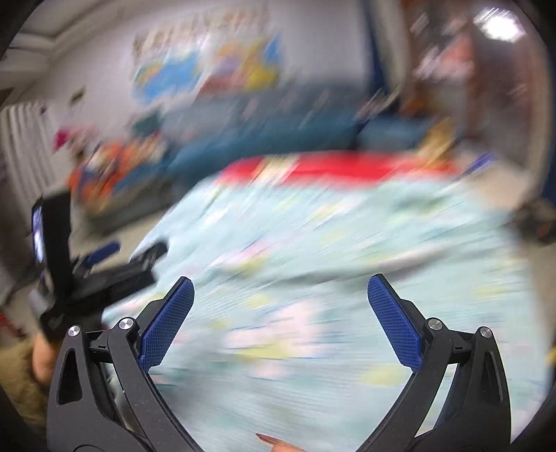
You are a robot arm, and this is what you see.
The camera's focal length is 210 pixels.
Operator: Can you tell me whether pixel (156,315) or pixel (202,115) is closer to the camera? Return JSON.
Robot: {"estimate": "pixel (156,315)"}
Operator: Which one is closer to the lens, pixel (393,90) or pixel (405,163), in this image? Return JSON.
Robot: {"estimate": "pixel (405,163)"}
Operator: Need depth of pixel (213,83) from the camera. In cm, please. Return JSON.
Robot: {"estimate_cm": 213}
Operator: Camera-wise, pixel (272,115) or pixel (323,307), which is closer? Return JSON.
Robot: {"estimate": "pixel (323,307)"}
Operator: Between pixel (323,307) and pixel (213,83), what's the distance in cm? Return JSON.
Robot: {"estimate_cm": 273}
